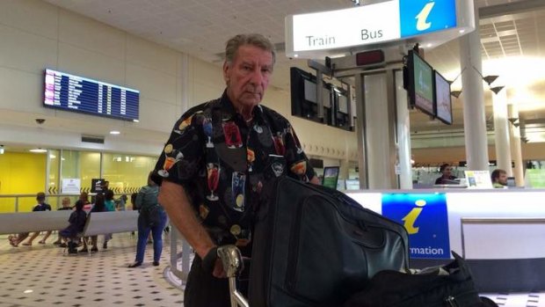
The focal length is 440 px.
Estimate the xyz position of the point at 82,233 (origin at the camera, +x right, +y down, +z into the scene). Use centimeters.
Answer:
(-364, 153, 849)

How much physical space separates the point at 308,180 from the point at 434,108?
3669mm

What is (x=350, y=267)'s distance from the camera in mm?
875

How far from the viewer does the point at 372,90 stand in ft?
17.1

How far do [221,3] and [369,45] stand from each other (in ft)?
16.1

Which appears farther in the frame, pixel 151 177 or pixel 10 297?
pixel 10 297

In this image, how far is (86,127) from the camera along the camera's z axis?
1071 cm

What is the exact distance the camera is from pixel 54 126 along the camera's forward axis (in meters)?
10.5

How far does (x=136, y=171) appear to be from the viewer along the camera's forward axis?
44.6 ft

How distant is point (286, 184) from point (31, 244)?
10810mm

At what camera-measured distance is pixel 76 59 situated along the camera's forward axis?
30.4 ft

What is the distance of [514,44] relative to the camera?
11602 mm

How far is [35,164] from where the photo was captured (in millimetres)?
13812

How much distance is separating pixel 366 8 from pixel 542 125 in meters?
24.8

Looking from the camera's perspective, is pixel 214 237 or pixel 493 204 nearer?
pixel 214 237

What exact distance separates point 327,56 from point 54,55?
20.9 ft

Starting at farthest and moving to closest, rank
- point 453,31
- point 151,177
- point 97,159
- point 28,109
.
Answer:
point 97,159 > point 28,109 > point 453,31 > point 151,177

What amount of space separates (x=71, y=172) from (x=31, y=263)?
5.01 metres

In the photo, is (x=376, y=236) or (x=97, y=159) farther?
(x=97, y=159)

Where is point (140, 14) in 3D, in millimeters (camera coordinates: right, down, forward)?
(-2799, -2939, 9383)

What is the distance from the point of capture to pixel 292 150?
1.45m

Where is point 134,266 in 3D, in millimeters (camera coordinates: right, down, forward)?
(-2188, 1804, 7055)

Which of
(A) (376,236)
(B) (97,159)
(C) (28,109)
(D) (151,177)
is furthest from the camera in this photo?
(B) (97,159)
